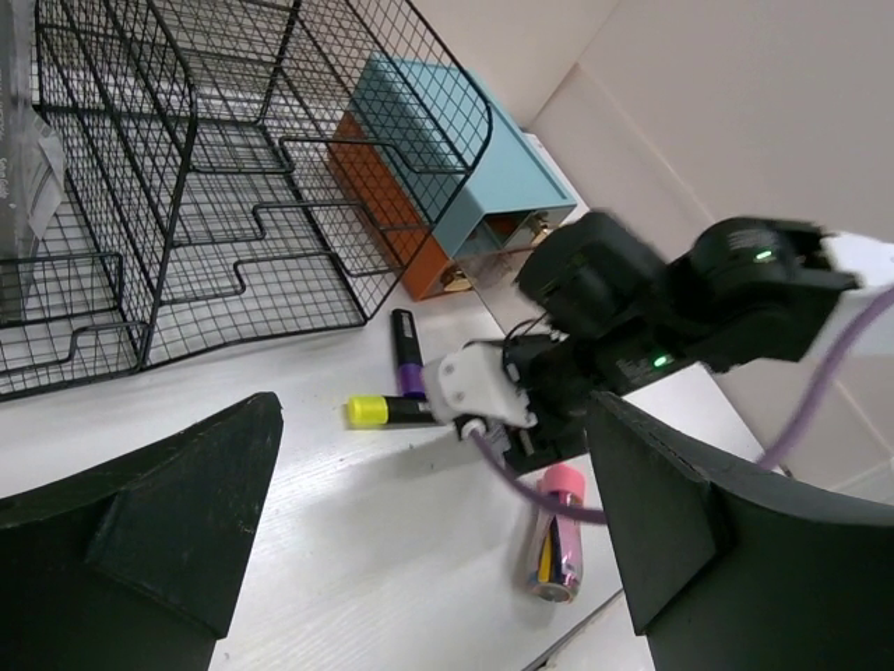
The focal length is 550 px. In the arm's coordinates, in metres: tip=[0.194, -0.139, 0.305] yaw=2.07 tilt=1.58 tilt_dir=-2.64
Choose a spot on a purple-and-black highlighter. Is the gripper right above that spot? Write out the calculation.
Purple-and-black highlighter: at (408, 355)
Where the gripper would land: (221, 628)
Offset right in the picture ≈ 0.115 m
Offset up in the picture ≈ 0.256 m
Picture right, in the arm's axes = (cos(yaw), sin(yaw)) = (cos(2.07), sin(2.07)) = (-0.479, 0.878)
Picture up, in the arm's axes = (-sin(yaw), cos(yaw)) = (-0.878, -0.479)
Move = offset right × picture right + offset up × picture up = 0.115 × (-0.479, 0.878) + 0.256 × (-0.878, -0.479) = (-0.280, -0.022) m
New position = tip + move = (0.194, -0.139) + (-0.280, -0.022) = (-0.086, -0.161) m
Length of the move = √((-0.280)² + (-0.022)²) = 0.281 m
Lined up (within 0.02 m)? 0.281 ≥ 0.02, so no
